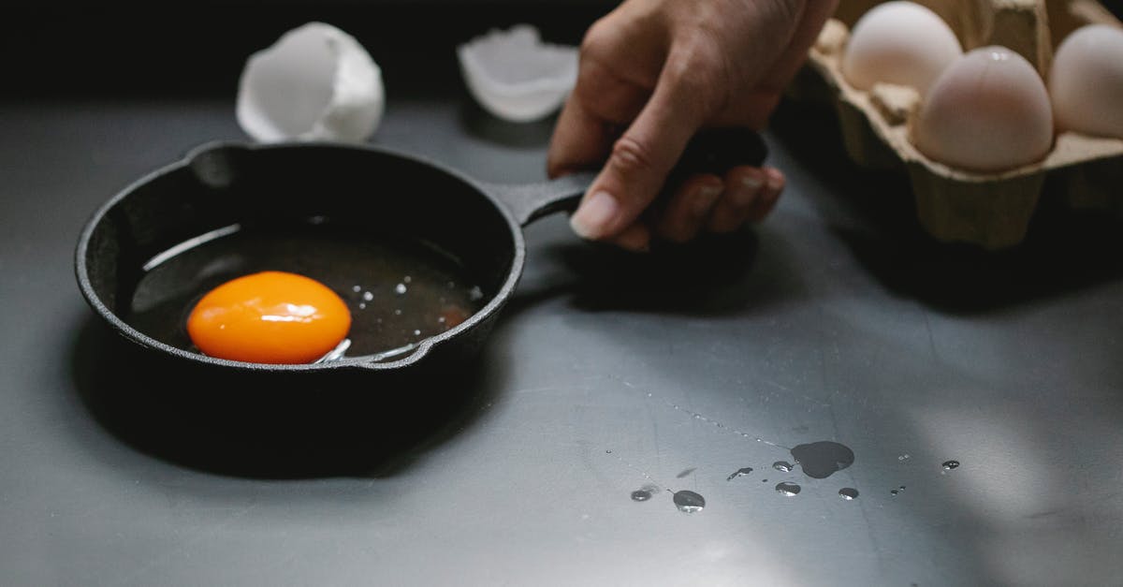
Quick check: width of the white eggshell fragment at pixel column 311, row 89?
a: 67 millimetres
b: 100 millimetres
c: 46 millimetres
d: 147 millimetres
c
How big is the pan handle at pixel column 692, row 162 along its longest side?
a: 179 millimetres
b: 80 millimetres
c: 267 millimetres
d: 120 millimetres
b
What is the length of the skillet rim at its widest or tallest, whichever is longer?
a: 40 millimetres
b: 67 millimetres
c: 23 millimetres
d: 114 millimetres
d
Guess how far the cast iron skillet is from the lens.
a: 489 millimetres
b: 234 millimetres
a
Am I right that the pan handle at pixel column 692, row 162 is wider than 50 millimetres?
a: No
b: Yes
a
distance camera the white eggshell fragment at pixel column 311, row 89
a: 523 millimetres
b: 1044 millimetres
a
depth of the raw egg in pan at pixel column 269, row 319
a: 429 millimetres
b: 249 millimetres
a
